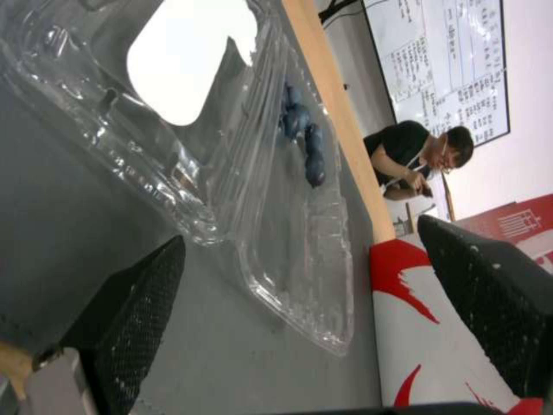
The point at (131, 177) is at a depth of 0.121 meters.
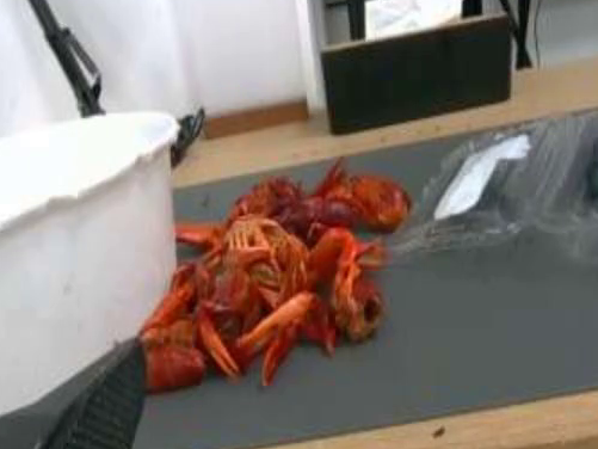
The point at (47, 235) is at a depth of 0.302 meters.
